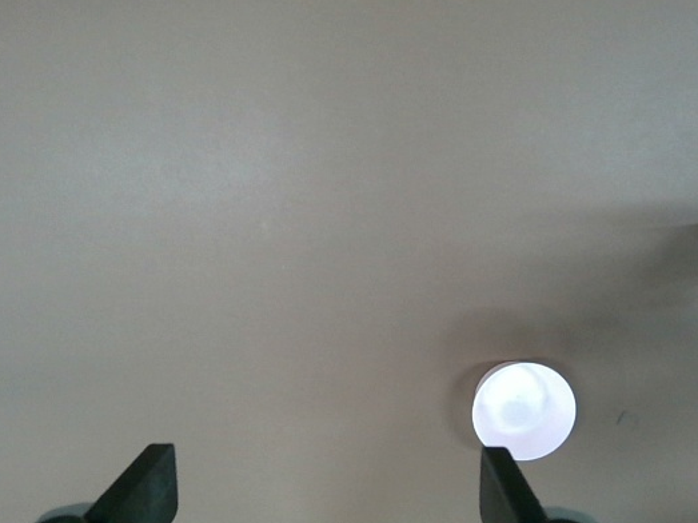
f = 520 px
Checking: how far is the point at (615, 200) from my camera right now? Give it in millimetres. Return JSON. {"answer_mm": 588}
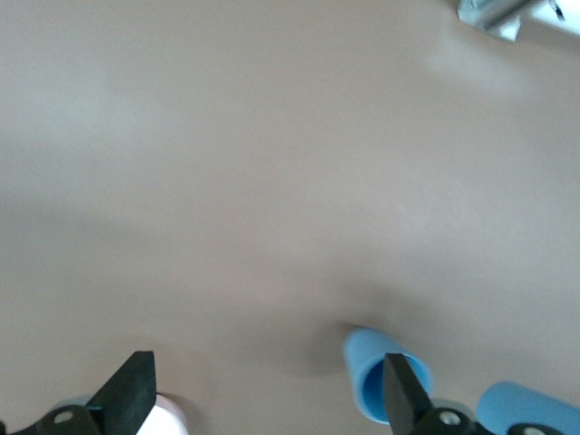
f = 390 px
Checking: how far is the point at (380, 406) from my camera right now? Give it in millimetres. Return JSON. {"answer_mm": 395}
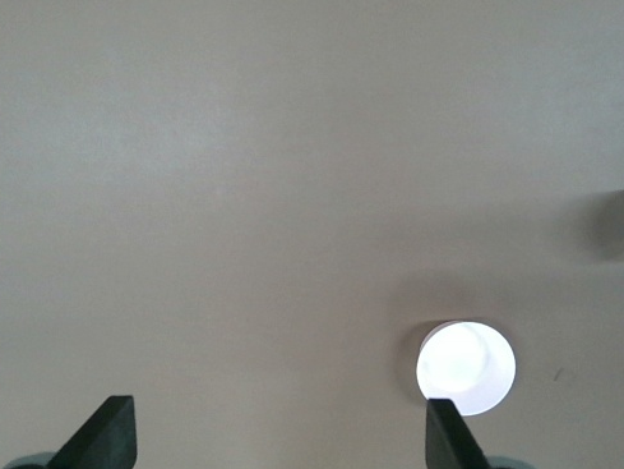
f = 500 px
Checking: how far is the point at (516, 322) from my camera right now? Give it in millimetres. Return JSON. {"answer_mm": 624}
